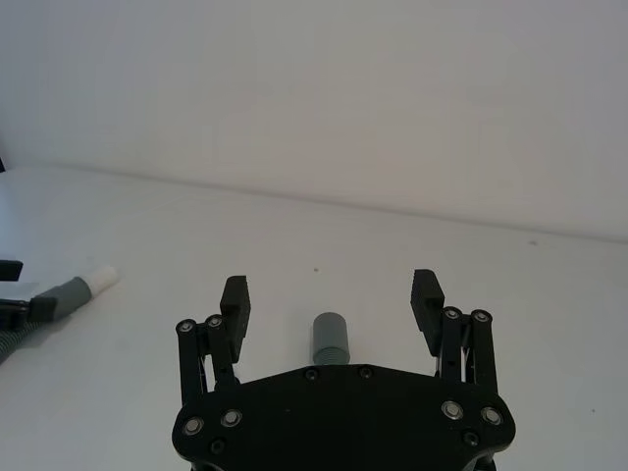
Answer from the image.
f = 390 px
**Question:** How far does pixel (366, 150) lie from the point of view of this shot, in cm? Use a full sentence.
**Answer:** Pixel (366, 150) appears at a camera distance of 44.4 centimeters.

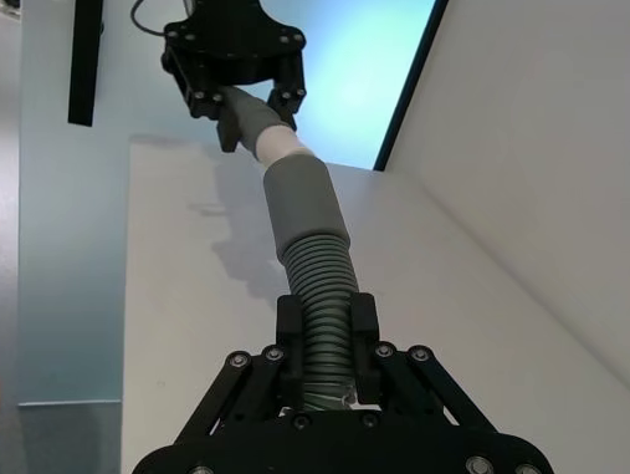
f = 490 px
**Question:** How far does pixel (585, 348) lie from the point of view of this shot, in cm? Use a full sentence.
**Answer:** Pixel (585, 348) appears at a camera distance of 49.3 centimeters.

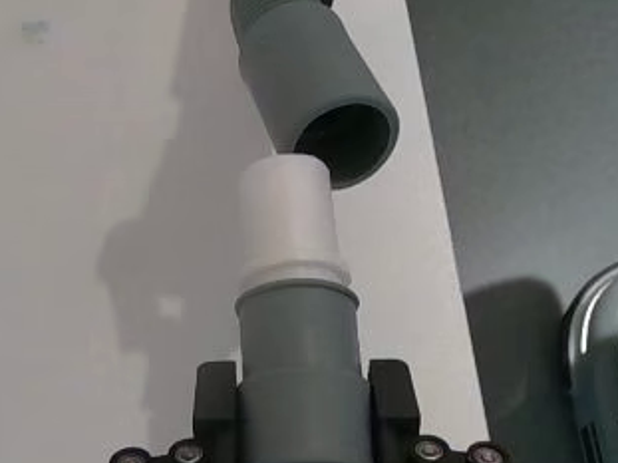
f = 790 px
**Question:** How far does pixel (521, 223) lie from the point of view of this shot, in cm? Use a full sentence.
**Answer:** Pixel (521, 223) appears at a camera distance of 102.7 centimeters.

